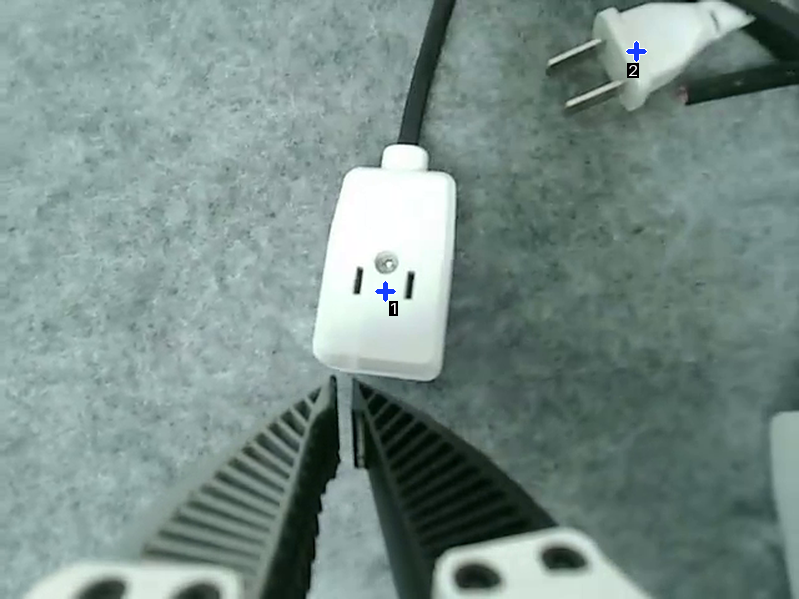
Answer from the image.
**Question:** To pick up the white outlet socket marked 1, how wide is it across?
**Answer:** 30 millimeters

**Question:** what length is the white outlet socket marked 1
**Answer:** 57 millimeters

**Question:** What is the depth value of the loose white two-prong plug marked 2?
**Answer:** 135 millimeters

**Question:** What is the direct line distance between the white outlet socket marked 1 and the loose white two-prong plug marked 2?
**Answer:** 83 millimeters

